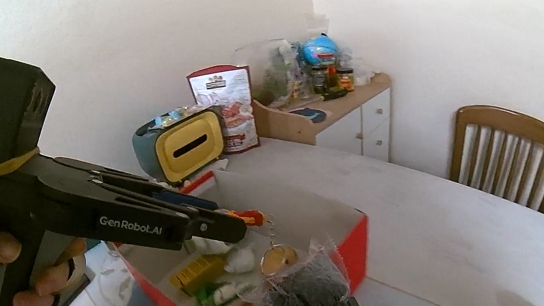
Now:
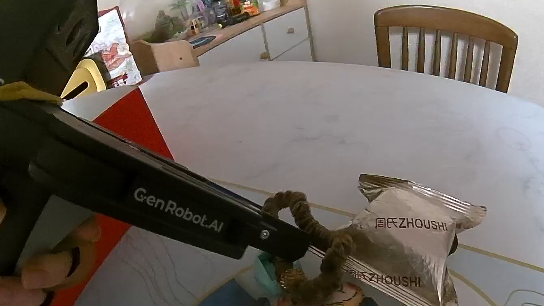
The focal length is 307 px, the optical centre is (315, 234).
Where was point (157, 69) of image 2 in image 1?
[269, 134]
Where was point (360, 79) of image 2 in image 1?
[478, 207]
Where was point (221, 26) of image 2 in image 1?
[323, 98]
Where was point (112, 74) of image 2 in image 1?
[230, 132]
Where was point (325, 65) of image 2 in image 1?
[447, 184]
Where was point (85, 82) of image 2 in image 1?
[205, 135]
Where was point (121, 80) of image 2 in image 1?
[237, 139]
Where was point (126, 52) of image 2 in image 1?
[248, 114]
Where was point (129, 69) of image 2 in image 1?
[248, 131]
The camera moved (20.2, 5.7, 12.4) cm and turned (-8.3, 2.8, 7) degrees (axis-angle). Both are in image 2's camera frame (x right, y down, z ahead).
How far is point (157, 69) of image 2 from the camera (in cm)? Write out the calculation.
Match in image 1: (269, 134)
Lens distortion: too large to triangulate
Depth by eye: about 62.5 cm
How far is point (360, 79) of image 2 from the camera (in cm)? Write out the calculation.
Match in image 1: (478, 207)
Lens distortion: too large to triangulate
Depth by eye: about 38.3 cm
